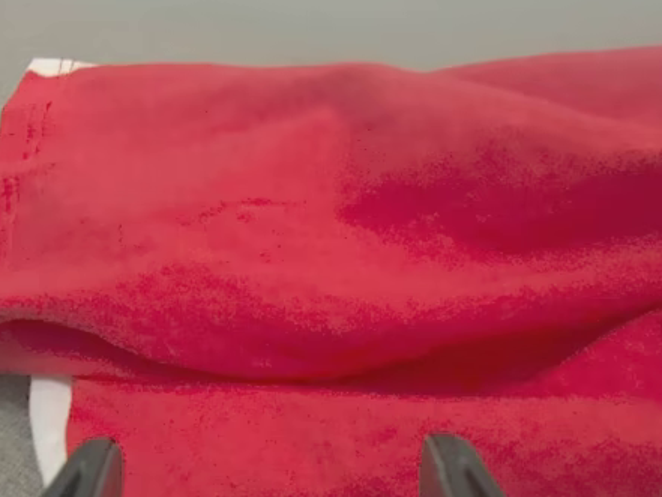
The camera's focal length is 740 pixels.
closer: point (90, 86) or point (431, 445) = Point (431, 445).
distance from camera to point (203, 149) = 19.3 cm.
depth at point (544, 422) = 12.1 cm.
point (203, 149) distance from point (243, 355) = 6.8 cm.
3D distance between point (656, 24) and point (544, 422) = 58.9 cm.
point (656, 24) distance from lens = 63.3 cm.
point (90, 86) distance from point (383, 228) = 14.2 cm.
